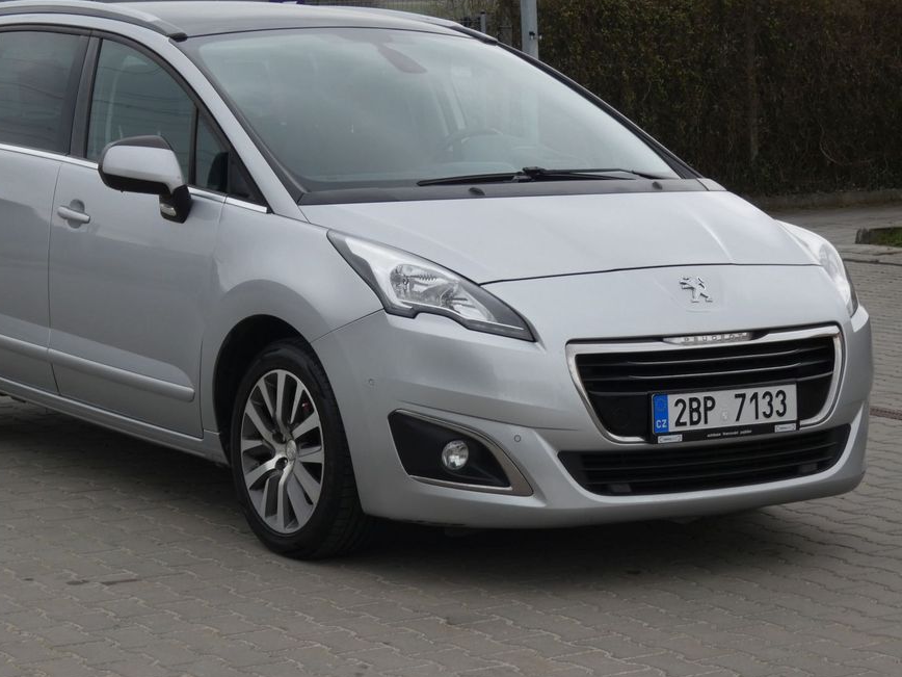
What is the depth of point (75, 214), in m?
7.961
